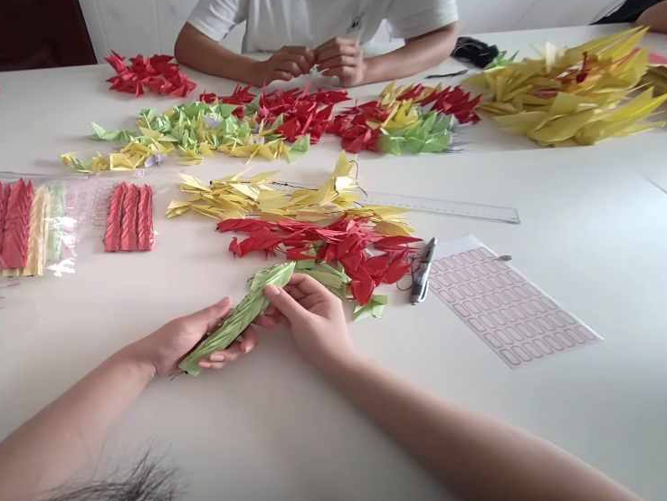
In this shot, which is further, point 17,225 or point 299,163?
point 299,163

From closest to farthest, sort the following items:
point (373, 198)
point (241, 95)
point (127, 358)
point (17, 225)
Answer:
point (127, 358), point (17, 225), point (373, 198), point (241, 95)

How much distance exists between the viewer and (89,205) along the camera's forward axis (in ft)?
1.15

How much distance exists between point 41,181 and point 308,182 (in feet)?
1.40

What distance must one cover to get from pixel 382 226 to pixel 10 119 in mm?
807

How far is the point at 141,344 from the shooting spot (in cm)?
21.4

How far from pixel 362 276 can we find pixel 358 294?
0.03 m

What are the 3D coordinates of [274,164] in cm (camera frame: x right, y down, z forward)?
(-9.9, -20.5, 55.4)

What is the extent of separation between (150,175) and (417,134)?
477mm

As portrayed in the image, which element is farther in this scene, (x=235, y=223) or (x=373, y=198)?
(x=373, y=198)

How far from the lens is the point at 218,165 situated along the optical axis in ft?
1.64

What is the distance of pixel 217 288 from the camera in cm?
33.7

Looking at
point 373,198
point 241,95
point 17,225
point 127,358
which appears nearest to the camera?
point 127,358

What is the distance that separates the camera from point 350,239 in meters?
0.42

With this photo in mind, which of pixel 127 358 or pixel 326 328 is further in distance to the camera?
pixel 326 328

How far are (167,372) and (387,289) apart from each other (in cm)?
30.0

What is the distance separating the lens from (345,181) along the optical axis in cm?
48.0

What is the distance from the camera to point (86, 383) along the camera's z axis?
0.18 metres

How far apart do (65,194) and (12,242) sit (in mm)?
139

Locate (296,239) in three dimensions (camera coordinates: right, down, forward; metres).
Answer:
(-0.042, -0.019, 0.391)

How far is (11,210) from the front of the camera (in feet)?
0.81

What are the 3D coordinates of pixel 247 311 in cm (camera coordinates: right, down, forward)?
(-7.6, 8.0, 28.5)

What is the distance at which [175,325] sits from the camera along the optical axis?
0.23 metres
